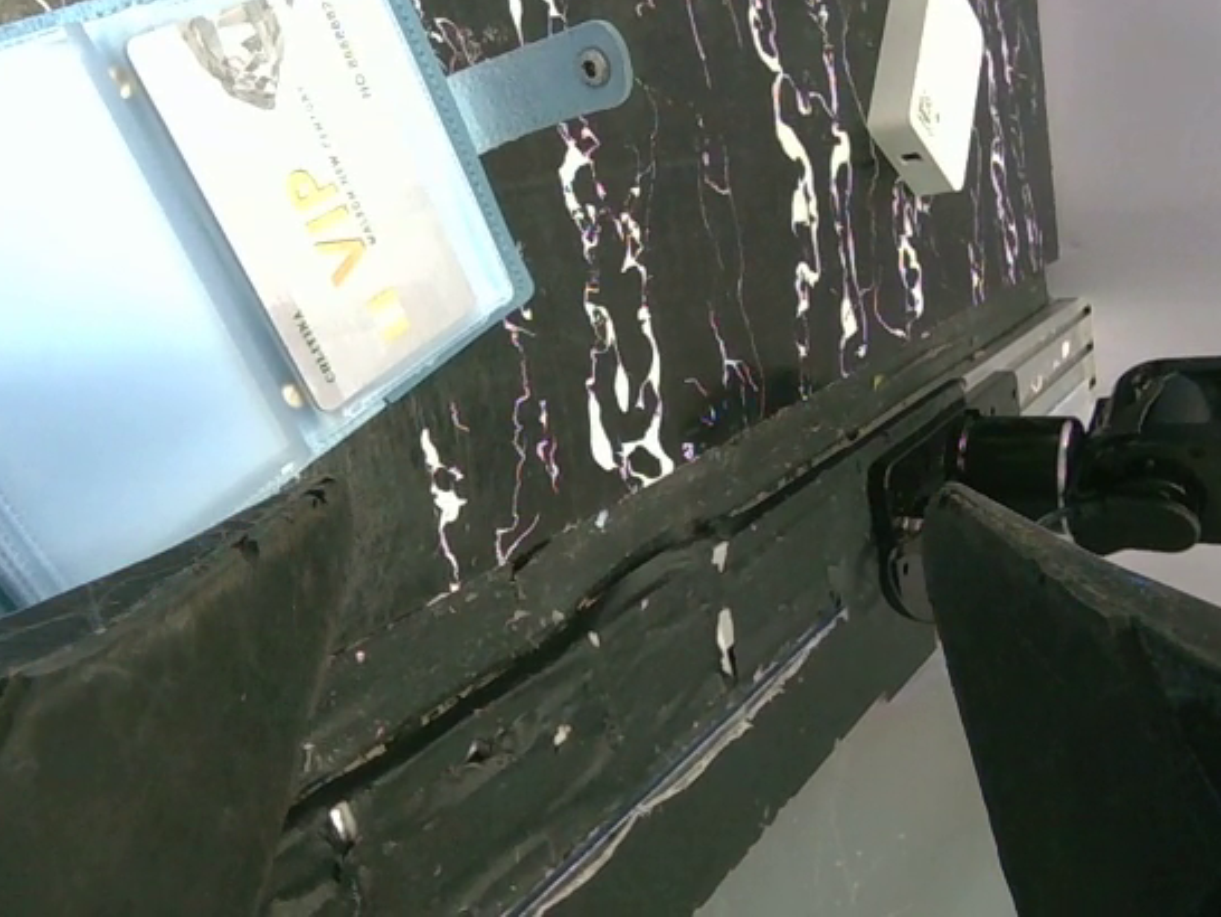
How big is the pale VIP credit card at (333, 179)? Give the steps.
Physical size ≈ 8.6 cm
Opposite edges: (244, 1), (419, 351)
Size in the image = √((419 − 244)² + (351 − 1)²) = 391 px
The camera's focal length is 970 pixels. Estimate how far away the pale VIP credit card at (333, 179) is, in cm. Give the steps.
Depth = focal length × physical size / size in the image = 970 × 8.6 / 391 = 21.3 cm
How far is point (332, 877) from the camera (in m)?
0.23
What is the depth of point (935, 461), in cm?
50.5
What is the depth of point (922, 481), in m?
0.49
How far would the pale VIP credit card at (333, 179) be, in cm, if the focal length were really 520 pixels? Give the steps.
Depth = focal length × physical size / size in the image = 520 × 8.6 / 391 = 11.4 cm
